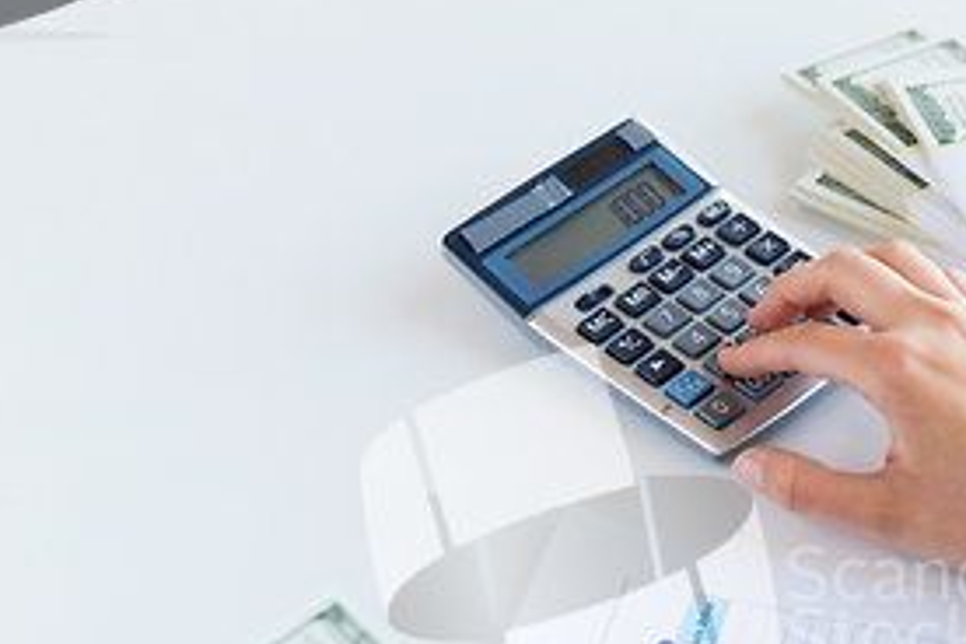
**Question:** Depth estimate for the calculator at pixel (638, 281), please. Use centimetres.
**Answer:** 73cm

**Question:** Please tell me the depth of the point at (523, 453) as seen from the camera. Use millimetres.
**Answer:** 708mm

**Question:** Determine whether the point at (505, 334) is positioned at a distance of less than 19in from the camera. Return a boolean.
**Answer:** false

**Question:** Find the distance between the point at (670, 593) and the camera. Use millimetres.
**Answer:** 666mm

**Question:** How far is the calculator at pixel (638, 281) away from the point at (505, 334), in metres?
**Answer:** 0.05m

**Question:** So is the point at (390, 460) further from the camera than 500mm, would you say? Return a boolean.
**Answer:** true

